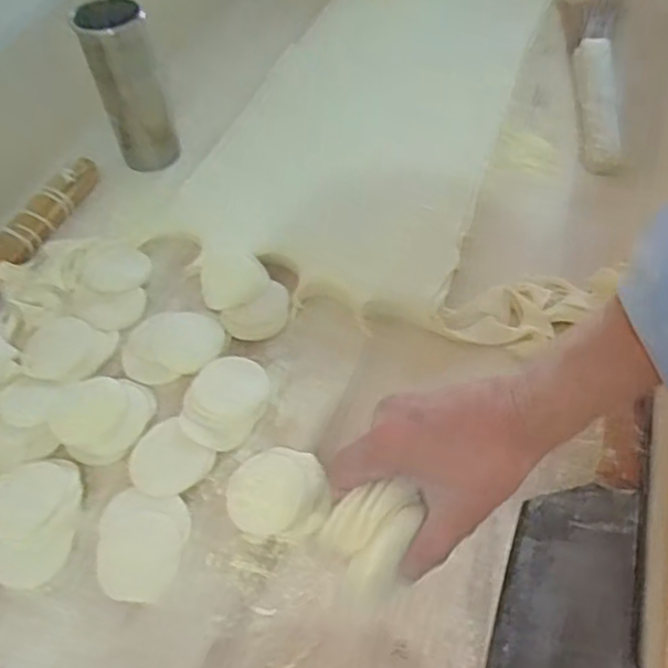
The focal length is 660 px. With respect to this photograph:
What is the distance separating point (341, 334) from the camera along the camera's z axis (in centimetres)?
57.5

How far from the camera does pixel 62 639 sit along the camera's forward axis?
436 millimetres

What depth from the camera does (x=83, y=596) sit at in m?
0.452

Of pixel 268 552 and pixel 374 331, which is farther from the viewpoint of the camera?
pixel 374 331

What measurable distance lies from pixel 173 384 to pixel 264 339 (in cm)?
8.4

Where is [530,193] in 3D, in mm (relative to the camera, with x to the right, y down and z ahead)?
(203, -145, 670)

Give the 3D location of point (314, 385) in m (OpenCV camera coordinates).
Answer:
(-0.016, 0.043, 0.546)

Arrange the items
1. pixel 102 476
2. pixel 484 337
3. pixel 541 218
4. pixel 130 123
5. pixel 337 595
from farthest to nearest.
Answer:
pixel 130 123 > pixel 541 218 > pixel 484 337 > pixel 102 476 > pixel 337 595

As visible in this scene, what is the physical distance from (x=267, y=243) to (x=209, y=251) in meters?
0.055

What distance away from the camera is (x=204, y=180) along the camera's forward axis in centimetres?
71.3

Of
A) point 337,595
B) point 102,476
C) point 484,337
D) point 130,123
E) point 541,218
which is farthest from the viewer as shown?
point 130,123

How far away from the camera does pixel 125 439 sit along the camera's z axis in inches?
20.56

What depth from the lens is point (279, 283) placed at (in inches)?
23.85

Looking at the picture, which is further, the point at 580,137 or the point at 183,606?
the point at 580,137

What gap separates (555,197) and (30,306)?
513 mm

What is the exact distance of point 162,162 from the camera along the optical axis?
73.5 cm

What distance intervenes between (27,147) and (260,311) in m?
0.363

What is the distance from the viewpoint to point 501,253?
24.26 inches

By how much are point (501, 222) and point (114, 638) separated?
479 mm

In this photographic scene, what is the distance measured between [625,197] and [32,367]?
1.918 ft

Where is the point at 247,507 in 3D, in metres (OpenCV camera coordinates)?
(-0.061, 0.123, 0.469)

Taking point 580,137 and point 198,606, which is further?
point 580,137

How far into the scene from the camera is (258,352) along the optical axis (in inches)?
22.39
